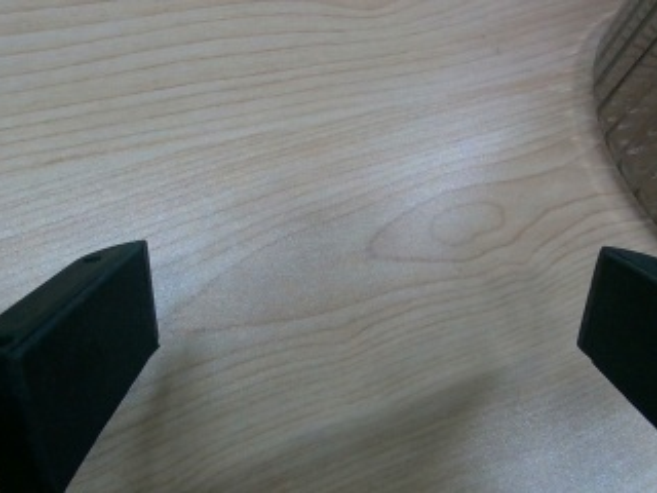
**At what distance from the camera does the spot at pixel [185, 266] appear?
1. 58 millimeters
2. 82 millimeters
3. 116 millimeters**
3.

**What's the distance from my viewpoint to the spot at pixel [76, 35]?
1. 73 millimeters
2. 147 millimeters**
2.

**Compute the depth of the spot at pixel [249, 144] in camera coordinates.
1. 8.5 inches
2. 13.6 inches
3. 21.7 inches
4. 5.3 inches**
4.

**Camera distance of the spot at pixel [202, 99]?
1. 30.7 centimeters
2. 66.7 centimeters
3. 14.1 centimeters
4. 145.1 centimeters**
3.

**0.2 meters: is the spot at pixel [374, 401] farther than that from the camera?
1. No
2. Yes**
1.

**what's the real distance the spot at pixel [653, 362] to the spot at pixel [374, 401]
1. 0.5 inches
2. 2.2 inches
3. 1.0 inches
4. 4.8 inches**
2.

